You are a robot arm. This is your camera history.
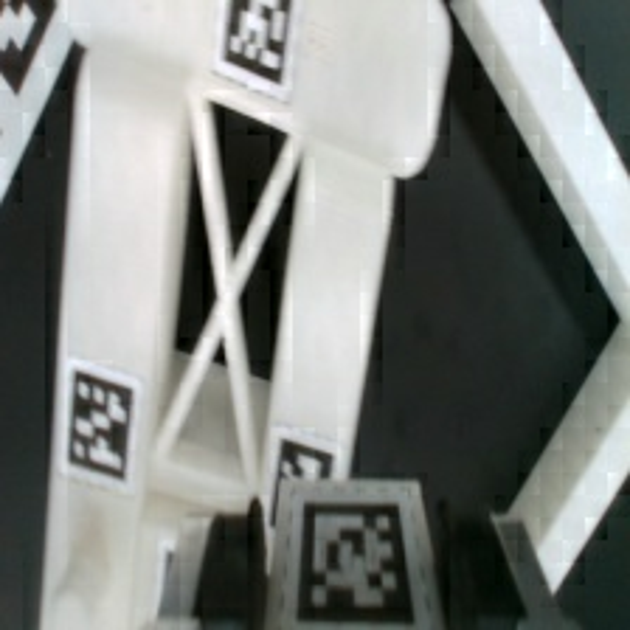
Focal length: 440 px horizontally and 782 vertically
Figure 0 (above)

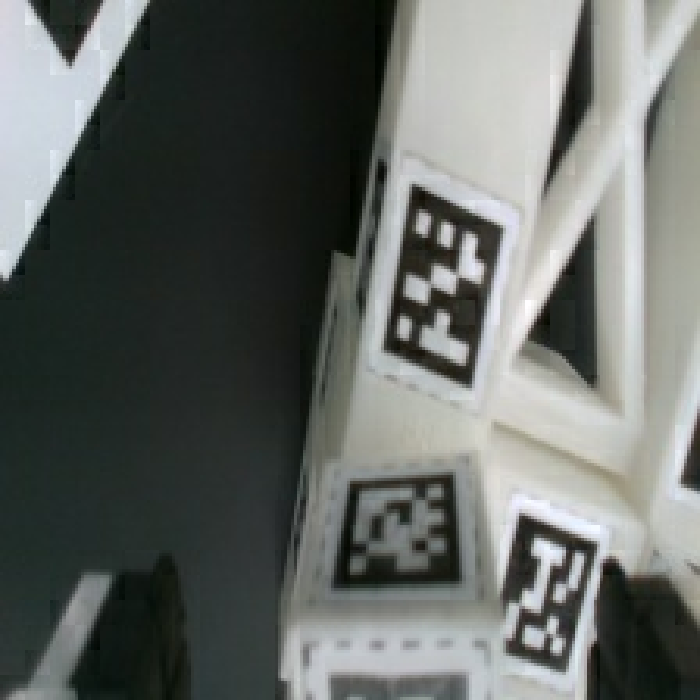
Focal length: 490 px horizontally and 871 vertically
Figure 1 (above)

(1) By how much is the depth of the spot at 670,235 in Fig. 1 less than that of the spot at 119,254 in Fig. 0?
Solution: 0.028 m
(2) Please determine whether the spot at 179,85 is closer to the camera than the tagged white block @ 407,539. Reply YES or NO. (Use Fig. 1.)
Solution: NO
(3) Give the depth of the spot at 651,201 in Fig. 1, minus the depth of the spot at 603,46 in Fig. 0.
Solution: -0.120 m
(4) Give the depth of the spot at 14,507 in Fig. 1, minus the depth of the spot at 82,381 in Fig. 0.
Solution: 0.054 m
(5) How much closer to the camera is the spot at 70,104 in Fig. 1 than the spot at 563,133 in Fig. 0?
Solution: 0.042 m
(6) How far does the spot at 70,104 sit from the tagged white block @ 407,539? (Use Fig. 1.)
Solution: 0.165 m
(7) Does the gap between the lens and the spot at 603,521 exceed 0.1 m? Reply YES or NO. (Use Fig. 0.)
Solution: YES
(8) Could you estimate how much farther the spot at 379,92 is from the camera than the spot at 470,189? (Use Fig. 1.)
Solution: 0.093 m
